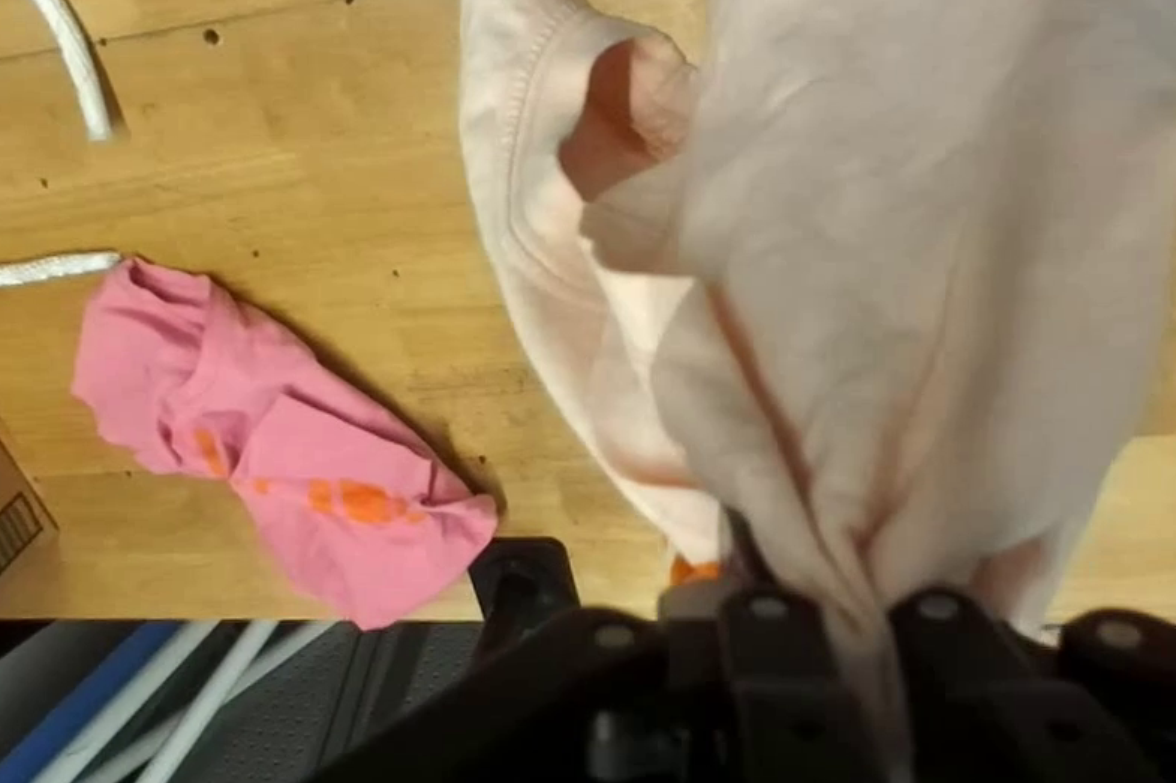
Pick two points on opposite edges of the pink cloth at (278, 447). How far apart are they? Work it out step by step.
Physical size ≈ 30.8 cm
Opposite edges: (88, 302), (453, 580)
Size in the image = √((453 - 88)² + (580 - 302)²) = 459 px
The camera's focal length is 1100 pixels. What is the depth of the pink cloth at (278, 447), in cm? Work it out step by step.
Depth = focal length · physical size / size in the image = 1100 · 30.8 / 459 = 73.8 cm
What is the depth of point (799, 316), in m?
0.170
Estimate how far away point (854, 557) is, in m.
0.142
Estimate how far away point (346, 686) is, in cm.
144.3
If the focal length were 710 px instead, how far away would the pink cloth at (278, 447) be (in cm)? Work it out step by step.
Depth = focal length · physical size / size in the image = 710 · 30.8 / 459 = 47.6 cm
